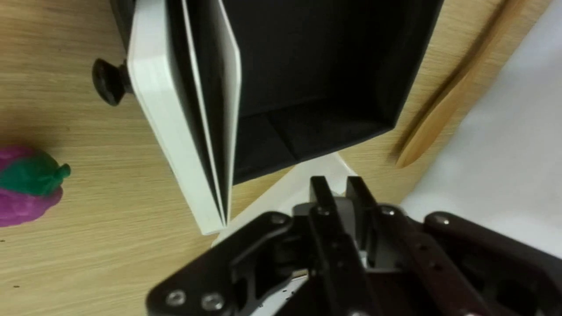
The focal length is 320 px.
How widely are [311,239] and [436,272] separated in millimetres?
42

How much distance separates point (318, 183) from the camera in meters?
0.159

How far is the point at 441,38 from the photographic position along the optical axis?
0.297 m

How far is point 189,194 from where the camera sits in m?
0.128

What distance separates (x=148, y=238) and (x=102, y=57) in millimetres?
180

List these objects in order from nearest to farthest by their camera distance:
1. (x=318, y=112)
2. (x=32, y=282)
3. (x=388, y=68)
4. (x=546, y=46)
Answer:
(x=388, y=68) → (x=318, y=112) → (x=32, y=282) → (x=546, y=46)

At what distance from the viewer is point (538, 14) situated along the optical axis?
13.21 inches

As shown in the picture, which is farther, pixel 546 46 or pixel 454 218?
pixel 546 46

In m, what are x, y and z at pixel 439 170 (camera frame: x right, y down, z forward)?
(0.237, 0.015, 0.482)

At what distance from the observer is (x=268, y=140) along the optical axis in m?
0.233

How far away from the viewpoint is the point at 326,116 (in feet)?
0.834

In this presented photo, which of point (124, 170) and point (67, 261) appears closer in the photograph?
point (124, 170)

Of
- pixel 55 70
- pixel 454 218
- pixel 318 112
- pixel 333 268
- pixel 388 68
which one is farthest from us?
pixel 318 112

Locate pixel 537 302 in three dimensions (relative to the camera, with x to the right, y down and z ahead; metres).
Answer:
(0.074, 0.041, 0.093)

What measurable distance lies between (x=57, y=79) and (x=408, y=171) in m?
0.421

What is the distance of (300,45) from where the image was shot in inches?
9.07

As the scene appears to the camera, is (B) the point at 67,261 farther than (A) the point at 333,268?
Yes

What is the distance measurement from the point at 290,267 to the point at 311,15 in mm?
169

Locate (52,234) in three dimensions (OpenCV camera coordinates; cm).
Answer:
(-18.1, 5.9, 25.5)

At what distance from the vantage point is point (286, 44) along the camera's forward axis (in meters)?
0.226

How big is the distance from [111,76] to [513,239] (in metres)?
0.179

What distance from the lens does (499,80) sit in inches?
15.91

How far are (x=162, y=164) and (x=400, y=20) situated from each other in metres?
0.200
